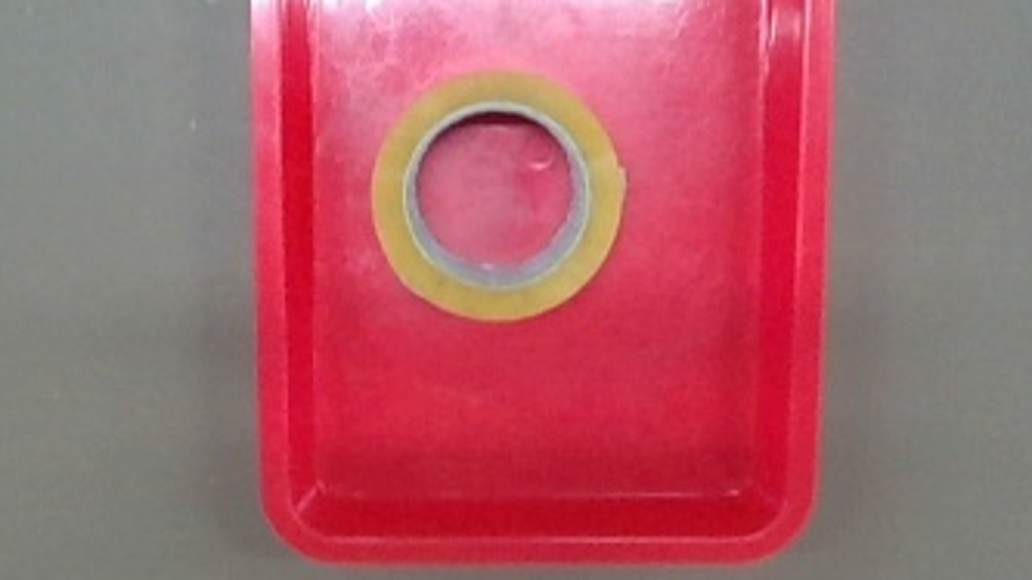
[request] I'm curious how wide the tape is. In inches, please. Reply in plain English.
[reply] My estimate is 4.6 in.
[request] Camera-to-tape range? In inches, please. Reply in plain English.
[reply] About 22.8 in from the camera.
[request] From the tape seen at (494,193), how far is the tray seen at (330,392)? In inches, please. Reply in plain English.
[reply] Roughly 5.0 in in a straight line.
